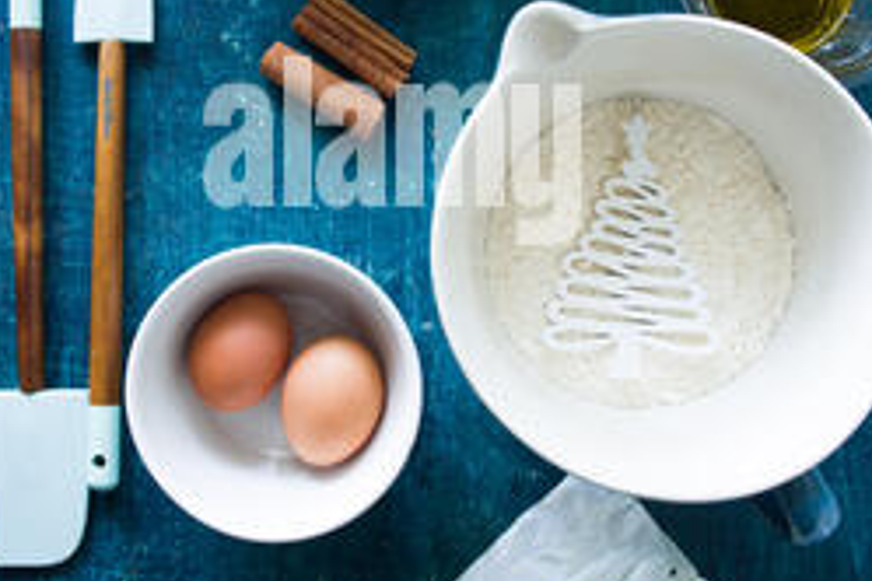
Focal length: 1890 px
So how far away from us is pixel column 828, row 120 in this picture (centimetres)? It's about 73.2 centimetres away.
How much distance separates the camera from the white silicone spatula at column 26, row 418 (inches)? I'd say 32.1 inches.
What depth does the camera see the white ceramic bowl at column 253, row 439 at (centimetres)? The white ceramic bowl at column 253, row 439 sits about 80.7 centimetres away.
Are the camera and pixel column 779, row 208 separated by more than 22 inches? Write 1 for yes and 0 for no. 1
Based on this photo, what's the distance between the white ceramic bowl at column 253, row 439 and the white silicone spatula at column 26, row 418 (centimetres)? I'd say 10.0 centimetres.
